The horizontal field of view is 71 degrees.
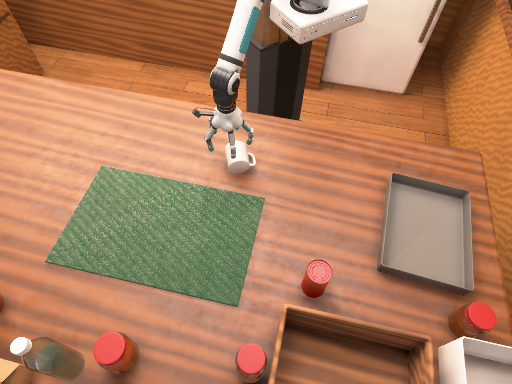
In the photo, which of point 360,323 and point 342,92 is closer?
point 360,323

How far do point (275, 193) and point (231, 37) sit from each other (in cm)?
52.1

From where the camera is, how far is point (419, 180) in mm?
1223

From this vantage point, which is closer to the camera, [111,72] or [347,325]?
[347,325]

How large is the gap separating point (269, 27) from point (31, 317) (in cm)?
130.7

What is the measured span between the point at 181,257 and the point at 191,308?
6.20 inches

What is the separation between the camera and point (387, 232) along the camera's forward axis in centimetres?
115.2

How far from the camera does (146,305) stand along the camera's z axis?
1008mm

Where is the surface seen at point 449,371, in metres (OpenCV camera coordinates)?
(0.476, 0.441, 0.875)

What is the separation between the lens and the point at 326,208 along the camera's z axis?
1.202 m

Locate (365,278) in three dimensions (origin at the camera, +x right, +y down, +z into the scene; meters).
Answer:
(0.328, 0.259, 1.067)

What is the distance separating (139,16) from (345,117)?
65.02 inches

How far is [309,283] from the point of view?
0.963 m

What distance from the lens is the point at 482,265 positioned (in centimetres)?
109.8

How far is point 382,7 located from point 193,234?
197.3 cm

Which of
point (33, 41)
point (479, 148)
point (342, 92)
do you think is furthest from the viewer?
point (33, 41)

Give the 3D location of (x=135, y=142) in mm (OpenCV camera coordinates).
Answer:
(-457, -188, 1349)

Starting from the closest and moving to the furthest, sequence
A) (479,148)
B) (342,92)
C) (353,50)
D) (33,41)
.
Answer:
(479,148) → (353,50) → (342,92) → (33,41)

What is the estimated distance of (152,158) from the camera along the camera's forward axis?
51.48 inches

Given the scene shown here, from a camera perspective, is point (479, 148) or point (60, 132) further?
point (479, 148)

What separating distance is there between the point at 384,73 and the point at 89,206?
7.414ft

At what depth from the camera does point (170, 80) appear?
2.772 m

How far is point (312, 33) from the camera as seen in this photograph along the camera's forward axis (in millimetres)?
1304
